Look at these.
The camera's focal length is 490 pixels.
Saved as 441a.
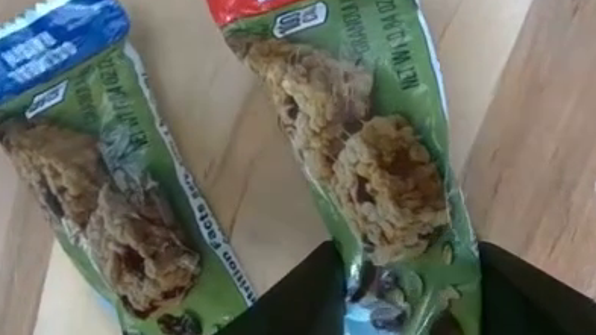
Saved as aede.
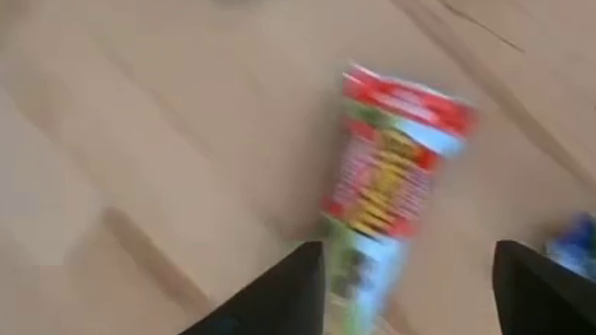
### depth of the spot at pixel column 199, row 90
Approximately 18.8 cm.

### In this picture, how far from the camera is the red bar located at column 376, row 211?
The red bar located at column 376, row 211 sits about 15.8 cm away.

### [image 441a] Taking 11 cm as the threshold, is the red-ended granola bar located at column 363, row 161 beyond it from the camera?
no

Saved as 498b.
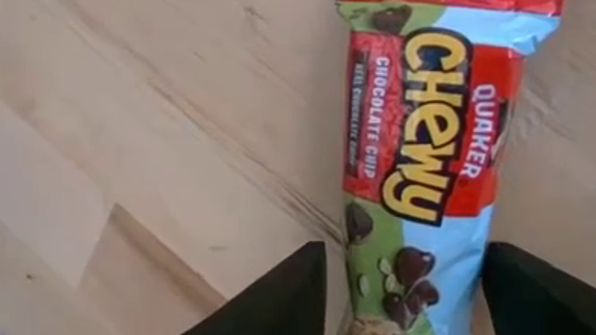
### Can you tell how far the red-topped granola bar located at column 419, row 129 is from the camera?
It's about 7.4 cm away.

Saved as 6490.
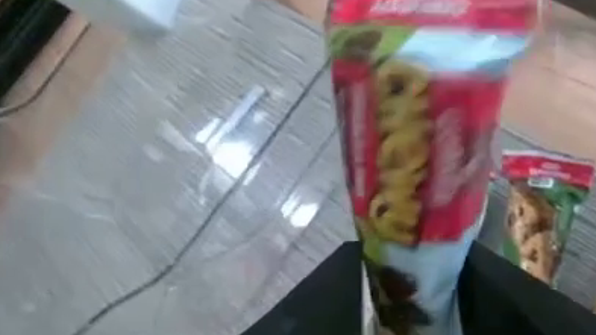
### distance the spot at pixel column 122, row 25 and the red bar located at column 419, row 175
The distance is about 40.1 cm.

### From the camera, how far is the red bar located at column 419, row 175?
Depth: 7.2 cm.

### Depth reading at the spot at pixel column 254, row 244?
The camera is 31.6 cm from the spot at pixel column 254, row 244.

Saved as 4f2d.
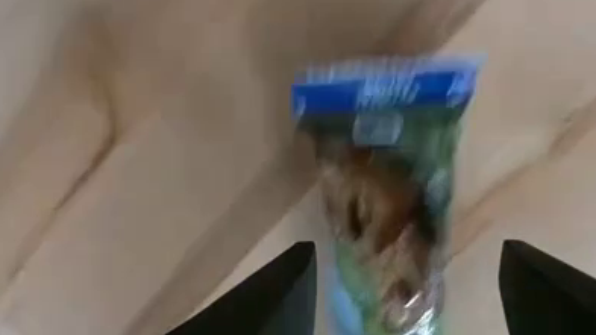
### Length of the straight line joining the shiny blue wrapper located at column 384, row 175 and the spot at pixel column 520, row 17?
roughly 5.3 cm

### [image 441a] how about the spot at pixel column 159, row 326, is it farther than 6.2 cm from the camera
yes

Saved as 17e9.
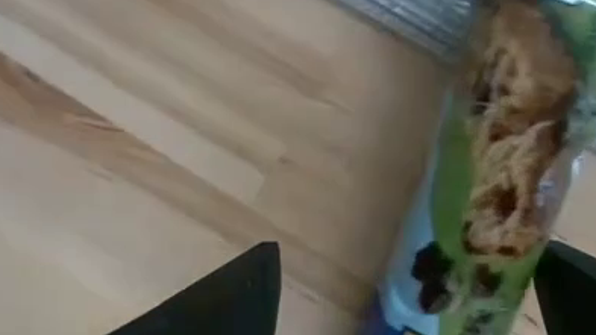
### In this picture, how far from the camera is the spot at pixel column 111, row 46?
12.8 cm, roughly.

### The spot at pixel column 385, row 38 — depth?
I'd say 11.2 cm.

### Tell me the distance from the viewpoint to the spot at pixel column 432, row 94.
I'd estimate 11.3 cm.

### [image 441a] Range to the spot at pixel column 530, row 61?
9.5 cm.

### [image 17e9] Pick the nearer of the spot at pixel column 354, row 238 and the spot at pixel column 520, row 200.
The spot at pixel column 520, row 200.

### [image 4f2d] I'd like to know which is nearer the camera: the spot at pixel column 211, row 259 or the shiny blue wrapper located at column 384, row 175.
Looks like the shiny blue wrapper located at column 384, row 175.

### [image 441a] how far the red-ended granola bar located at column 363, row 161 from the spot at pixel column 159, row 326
Estimated: 5.6 cm.

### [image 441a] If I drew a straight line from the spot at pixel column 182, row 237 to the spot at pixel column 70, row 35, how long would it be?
It comes to 4.5 cm.

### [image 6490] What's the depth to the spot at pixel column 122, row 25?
The spot at pixel column 122, row 25 sits about 42.1 cm away.

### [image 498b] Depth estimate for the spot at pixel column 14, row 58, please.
It's roughly 13.0 cm from the lens.

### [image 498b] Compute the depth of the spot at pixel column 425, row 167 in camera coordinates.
7.5 cm from the camera.

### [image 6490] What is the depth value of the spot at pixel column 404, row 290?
Maybe 8.4 cm.

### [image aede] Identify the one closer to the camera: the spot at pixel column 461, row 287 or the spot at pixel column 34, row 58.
That would be the spot at pixel column 461, row 287.

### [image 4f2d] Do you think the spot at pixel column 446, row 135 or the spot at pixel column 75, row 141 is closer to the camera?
That's the spot at pixel column 446, row 135.

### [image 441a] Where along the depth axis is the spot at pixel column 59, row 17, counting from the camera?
The depth is 10.1 cm.

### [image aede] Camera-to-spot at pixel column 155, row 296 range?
The spot at pixel column 155, row 296 sits about 20.6 cm away.

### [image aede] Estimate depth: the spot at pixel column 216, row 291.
I'd estimate 19.8 cm.

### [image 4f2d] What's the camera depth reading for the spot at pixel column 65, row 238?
Close to 14.3 cm.

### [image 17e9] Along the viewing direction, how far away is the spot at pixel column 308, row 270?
Roughly 13.2 cm.

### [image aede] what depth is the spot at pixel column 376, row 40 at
Close to 16.8 cm.

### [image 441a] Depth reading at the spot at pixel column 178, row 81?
Close to 11.4 cm.

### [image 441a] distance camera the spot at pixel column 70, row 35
It's about 10.2 cm away.

